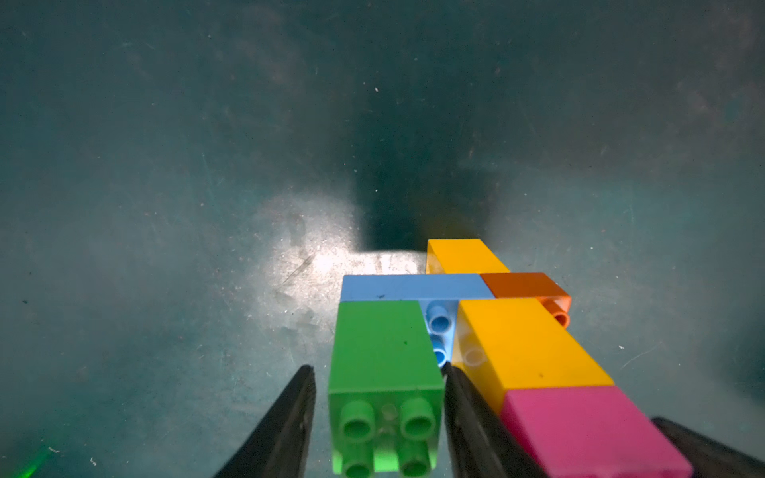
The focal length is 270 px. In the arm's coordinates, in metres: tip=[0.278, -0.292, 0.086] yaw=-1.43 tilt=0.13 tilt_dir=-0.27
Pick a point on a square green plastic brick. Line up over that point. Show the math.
Square green plastic brick: at (386, 382)
Going straight down, the gripper lands at: (379, 384)
Error right in the picture: about 0.001 m
Error up in the picture: about 0.019 m
Picture right, in the arm's axes = (cos(yaw), sin(yaw)) = (cos(-1.43), sin(-1.43)) = (0.140, -0.990)
Picture up, in the arm's axes = (-sin(yaw), cos(yaw)) = (0.990, 0.140)
Move = error right * picture right + error up * picture up = 0.001 * (0.140, -0.990) + 0.019 * (0.990, 0.140) = (0.019, 0.002) m
Goal = tip + move = (0.278, -0.292) + (0.019, 0.002) = (0.297, -0.290) m
Distance to move = sqrt(0.019^2 + 0.002^2) = 0.019 m
Lined up before moving (within 0.02 m)? 0.019 < 0.02, so yes
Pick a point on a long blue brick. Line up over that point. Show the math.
Long blue brick: at (439, 291)
Going straight down, the gripper lands at: (379, 384)
Error right in the picture: about 0.025 m
Error up in the picture: about 0.022 m
Picture right, in the arm's axes = (cos(yaw), sin(yaw)) = (cos(-1.43), sin(-1.43)) = (0.140, -0.990)
Picture up, in the arm's axes = (-sin(yaw), cos(yaw)) = (0.990, 0.140)
Move = error right * picture right + error up * picture up = 0.025 * (0.140, -0.990) + 0.022 * (0.990, 0.140) = (0.025, -0.022) m
Goal = tip + move = (0.278, -0.292) + (0.025, -0.022) = (0.303, -0.314) m
Distance to move = sqrt(0.025^2 + (-0.022)^2) = 0.033 m
Lined up before moving (within 0.02 m)? 0.033 >= 0.02, so no
